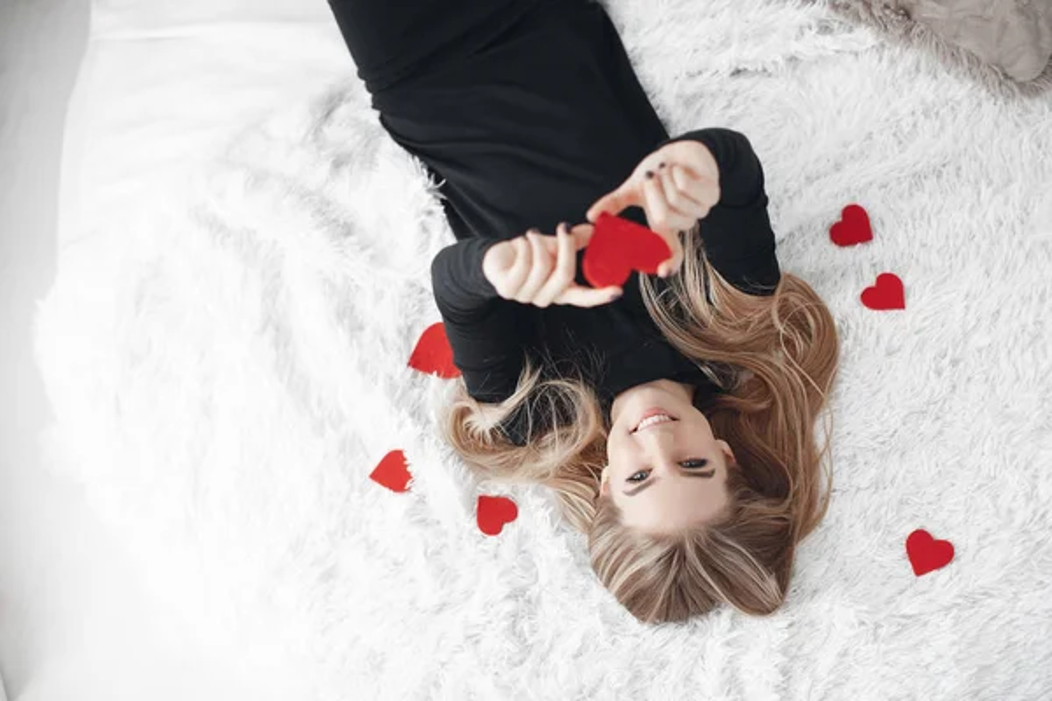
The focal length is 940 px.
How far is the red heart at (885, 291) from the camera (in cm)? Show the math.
Edges: (860, 295), (905, 295)
Actual size: about 6.6 cm
Apparent size = 905 - 860 = 45 px
Distance = focal length * actual size / apparent size = 940 * 6.6 / 45 = 137.9 cm
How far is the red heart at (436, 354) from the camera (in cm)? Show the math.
Edges: (437, 322), (437, 377)
Actual size: about 8.0 cm
Apparent size = 377 - 322 = 55 px
Distance = focal length * actual size / apparent size = 940 * 8.0 / 55 = 136.7 cm
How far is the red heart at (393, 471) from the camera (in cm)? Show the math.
Edges: (395, 449), (395, 492)
Actual size: about 6.1 cm
Apparent size = 492 - 449 = 43 px
Distance = focal length * actual size / apparent size = 940 * 6.1 / 43 = 133.3 cm
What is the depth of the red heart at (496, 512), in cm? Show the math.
Edges: (475, 515), (517, 515)
Actual size: about 5.9 cm
Apparent size = 517 - 475 = 42 px
Distance = focal length * actual size / apparent size = 940 * 5.9 / 42 = 132.0 cm
